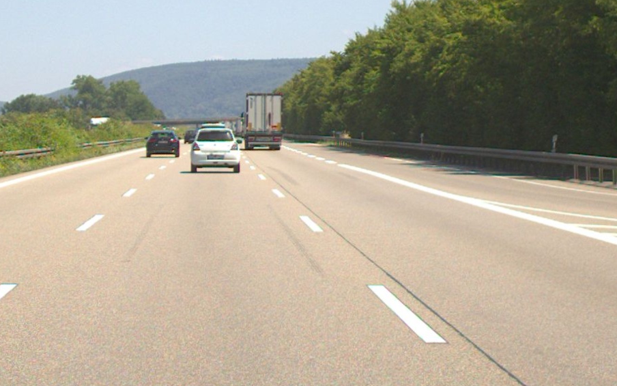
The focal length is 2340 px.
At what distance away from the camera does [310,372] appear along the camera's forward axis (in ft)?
47.6

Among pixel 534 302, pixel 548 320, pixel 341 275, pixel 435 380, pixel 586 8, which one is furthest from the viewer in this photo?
pixel 586 8

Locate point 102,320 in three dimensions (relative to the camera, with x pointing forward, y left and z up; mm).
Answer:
(18225, 1612, -987)

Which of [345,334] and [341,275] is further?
[341,275]

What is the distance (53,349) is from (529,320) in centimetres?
434

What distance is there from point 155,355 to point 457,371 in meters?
2.10

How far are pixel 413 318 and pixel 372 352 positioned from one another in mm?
2875

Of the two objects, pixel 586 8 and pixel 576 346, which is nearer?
pixel 576 346

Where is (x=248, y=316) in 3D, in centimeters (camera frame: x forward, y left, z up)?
(1889, 48, -99)

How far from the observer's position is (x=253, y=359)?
15.3 meters

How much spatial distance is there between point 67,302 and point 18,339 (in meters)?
3.23

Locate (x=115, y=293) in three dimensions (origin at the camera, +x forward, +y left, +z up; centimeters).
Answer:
(2089, 172, -89)

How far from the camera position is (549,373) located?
47.8 feet

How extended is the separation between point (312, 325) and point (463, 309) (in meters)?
2.06

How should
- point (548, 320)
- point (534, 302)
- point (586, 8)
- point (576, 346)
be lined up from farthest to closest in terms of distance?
point (586, 8) > point (534, 302) > point (548, 320) > point (576, 346)

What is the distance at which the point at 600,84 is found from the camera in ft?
259

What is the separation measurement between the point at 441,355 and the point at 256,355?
48.9 inches

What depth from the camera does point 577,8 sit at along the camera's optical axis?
7870 cm

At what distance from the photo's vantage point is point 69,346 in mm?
15999

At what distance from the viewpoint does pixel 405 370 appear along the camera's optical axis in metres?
14.7

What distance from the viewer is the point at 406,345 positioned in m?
16.4

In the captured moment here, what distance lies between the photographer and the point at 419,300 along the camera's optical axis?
2054cm
